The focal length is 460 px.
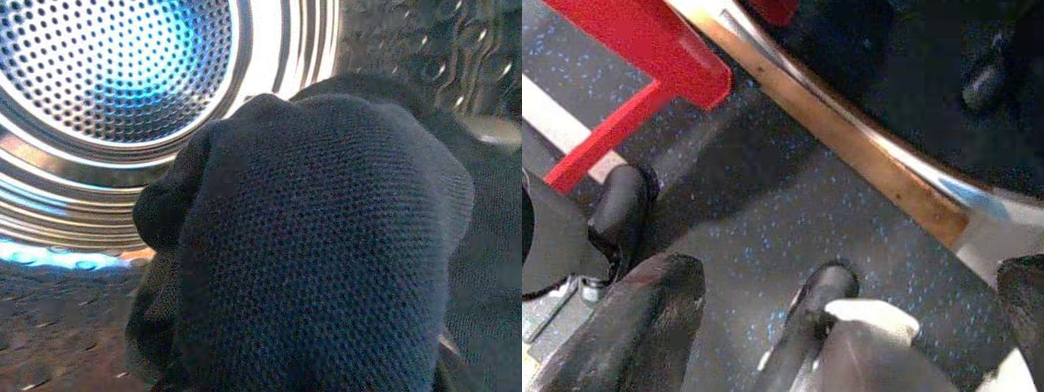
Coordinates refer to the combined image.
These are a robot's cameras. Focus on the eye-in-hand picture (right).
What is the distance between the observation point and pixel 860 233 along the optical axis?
615mm

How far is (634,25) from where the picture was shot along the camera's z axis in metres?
0.410

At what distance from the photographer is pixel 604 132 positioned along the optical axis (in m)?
0.520

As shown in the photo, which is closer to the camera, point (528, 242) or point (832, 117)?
point (528, 242)

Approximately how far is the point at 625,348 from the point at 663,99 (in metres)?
0.511

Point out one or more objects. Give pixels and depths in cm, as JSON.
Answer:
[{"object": "floor", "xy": [745, 215], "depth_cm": 63.0}]

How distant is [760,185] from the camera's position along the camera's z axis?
0.630 metres

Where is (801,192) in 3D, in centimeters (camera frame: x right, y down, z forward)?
(2.5, -0.4, 62.5)

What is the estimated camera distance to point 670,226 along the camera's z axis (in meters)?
0.641

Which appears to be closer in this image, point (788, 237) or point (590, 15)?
point (590, 15)

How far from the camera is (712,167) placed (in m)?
0.638

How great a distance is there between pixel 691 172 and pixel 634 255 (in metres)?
0.140

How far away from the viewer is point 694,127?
64.4 cm

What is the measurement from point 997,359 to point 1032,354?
23.05 inches

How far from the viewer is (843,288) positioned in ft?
1.923

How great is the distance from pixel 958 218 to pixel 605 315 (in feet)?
2.211

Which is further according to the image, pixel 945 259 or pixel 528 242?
pixel 945 259

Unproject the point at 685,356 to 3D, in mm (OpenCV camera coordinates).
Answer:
(-19, 31, 87)
